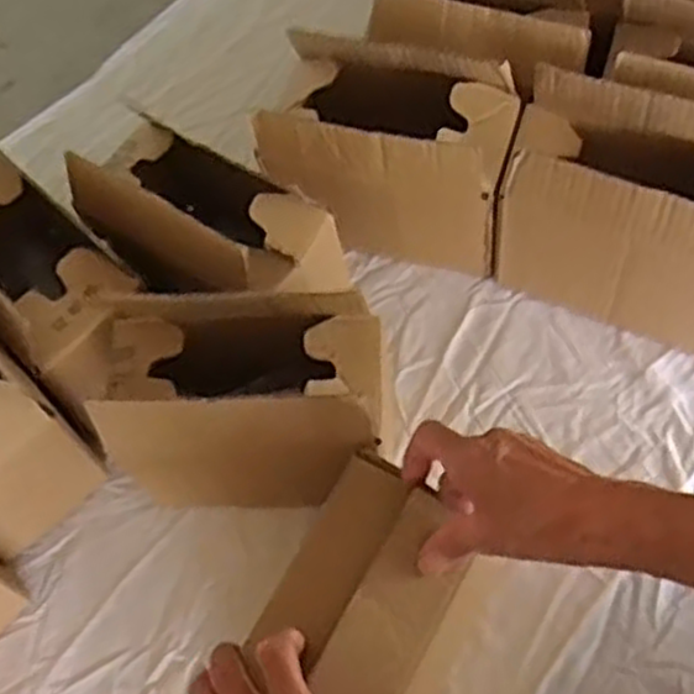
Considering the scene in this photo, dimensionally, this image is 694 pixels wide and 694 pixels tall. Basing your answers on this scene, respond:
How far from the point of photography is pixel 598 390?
2.301ft

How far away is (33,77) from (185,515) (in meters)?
1.582

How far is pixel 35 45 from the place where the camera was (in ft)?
6.681

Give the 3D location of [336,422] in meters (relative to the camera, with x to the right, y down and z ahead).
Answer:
(-0.006, 0.045, 0.546)

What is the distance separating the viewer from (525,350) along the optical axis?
0.720 m

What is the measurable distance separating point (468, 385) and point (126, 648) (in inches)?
12.27

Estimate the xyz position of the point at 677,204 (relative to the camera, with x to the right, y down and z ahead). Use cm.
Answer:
(21.0, -9.0, 57.4)

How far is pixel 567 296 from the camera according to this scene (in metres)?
0.702

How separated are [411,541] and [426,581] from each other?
0.075ft

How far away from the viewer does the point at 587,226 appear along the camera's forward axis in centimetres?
62.5

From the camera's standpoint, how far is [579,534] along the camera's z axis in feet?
1.410

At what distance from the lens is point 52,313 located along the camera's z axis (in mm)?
635

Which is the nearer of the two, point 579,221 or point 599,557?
point 599,557

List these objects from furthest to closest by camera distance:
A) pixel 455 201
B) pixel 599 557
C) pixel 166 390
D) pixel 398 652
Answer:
pixel 455 201
pixel 166 390
pixel 398 652
pixel 599 557

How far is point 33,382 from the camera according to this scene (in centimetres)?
62.6

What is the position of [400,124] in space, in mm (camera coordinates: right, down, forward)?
(38, -158, 643)

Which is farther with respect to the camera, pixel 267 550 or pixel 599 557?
pixel 267 550

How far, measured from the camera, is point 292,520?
0.677 meters

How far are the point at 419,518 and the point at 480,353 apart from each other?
228 mm

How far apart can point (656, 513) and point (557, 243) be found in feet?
0.931

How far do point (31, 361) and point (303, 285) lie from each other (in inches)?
7.48

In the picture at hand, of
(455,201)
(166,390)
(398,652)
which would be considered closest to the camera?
(398,652)

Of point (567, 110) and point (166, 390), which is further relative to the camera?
point (567, 110)
